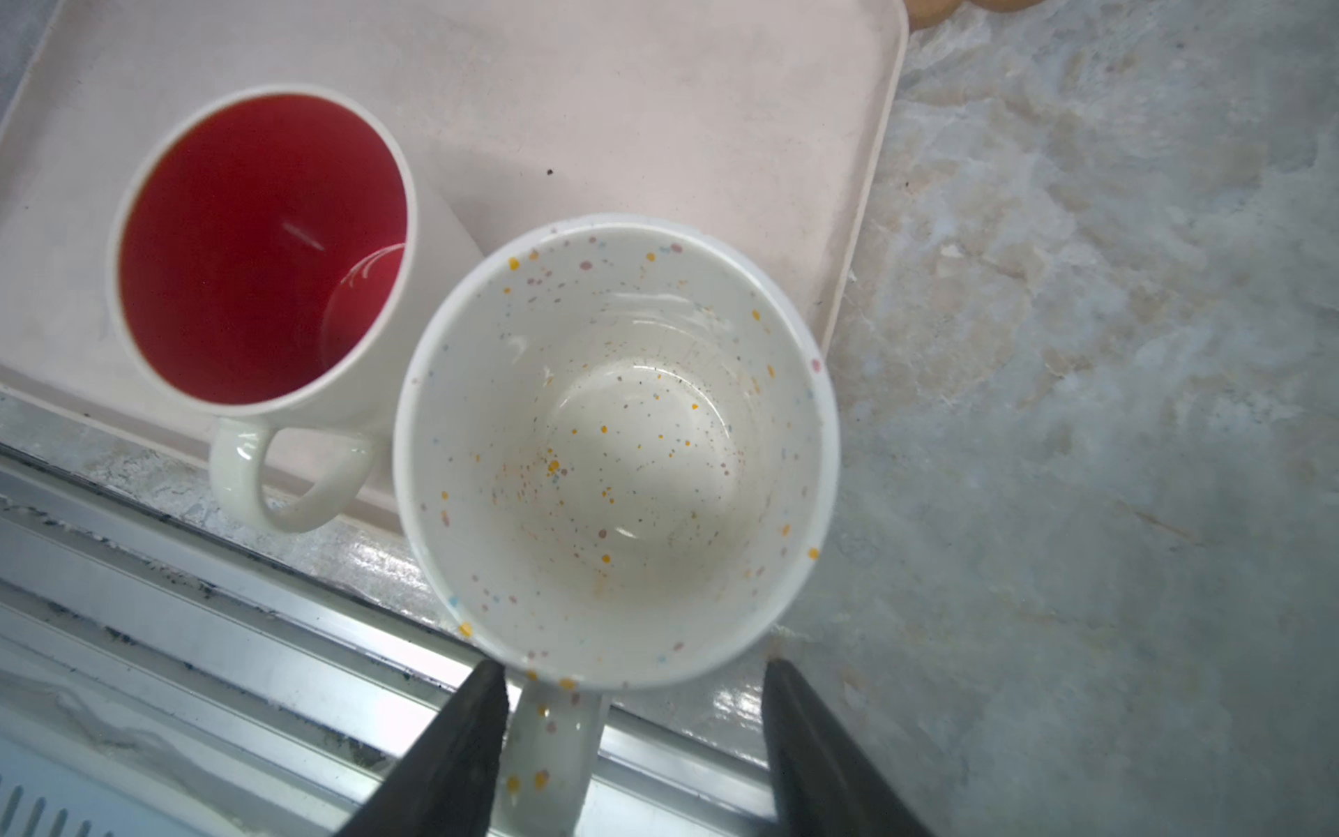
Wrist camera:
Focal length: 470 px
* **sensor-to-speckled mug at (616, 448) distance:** 181 mm.
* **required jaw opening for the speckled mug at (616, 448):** 83 mm.
